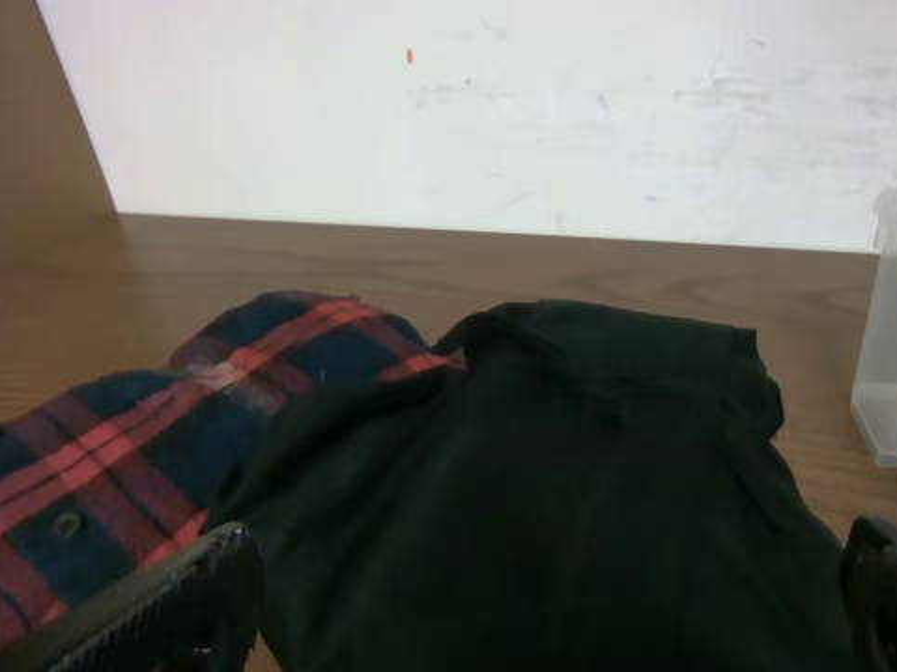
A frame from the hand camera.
how far sideways is the plaid cloth located at 77,486 from the tool tip
Round it.
Answer:
20 cm left.
distance gripper fingertips→the black garment located at 533,516? Round it.
Answer:
Around 17 cm.
Approach-axis distance from fingertips to the plaid cloth located at 77,486, please. Round it.
Answer:
Around 13 cm.
